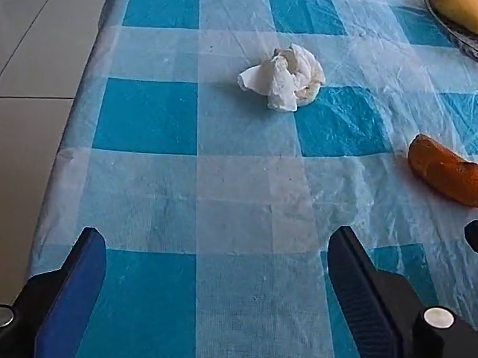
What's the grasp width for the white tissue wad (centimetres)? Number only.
3.3
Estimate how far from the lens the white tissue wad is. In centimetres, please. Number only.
23.4
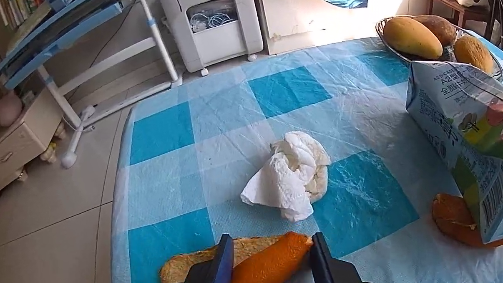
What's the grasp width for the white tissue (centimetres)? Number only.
3.5
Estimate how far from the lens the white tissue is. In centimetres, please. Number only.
13.1
